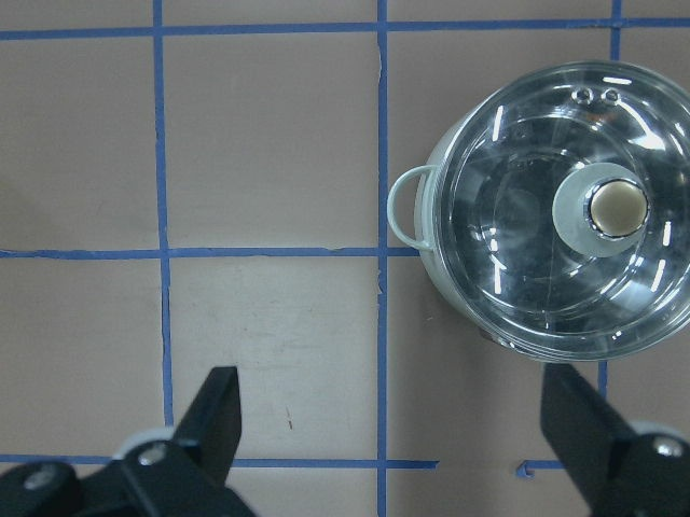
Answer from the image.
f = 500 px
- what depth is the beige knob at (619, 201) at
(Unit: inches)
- approximately 13.2 in
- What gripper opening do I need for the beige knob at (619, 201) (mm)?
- approximately 37 mm
